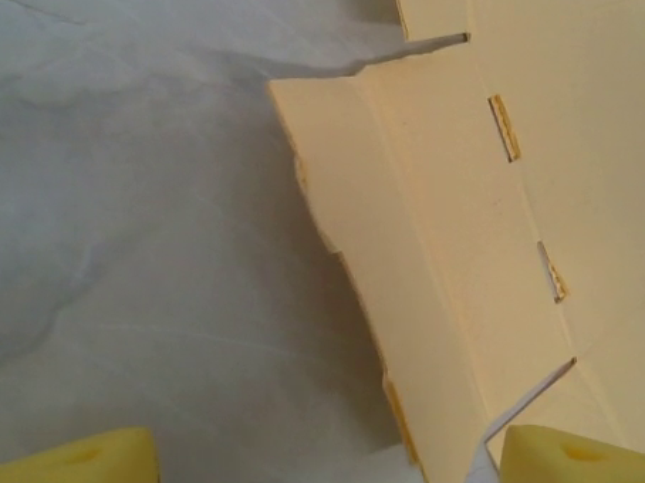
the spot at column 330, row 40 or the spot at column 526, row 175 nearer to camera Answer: the spot at column 330, row 40
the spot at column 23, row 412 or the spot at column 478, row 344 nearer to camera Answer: the spot at column 23, row 412
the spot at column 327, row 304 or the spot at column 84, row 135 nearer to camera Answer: the spot at column 84, row 135
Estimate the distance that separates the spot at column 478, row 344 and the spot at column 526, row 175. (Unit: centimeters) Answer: 5.6 cm
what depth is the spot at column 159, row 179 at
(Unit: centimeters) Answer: 11.2 cm
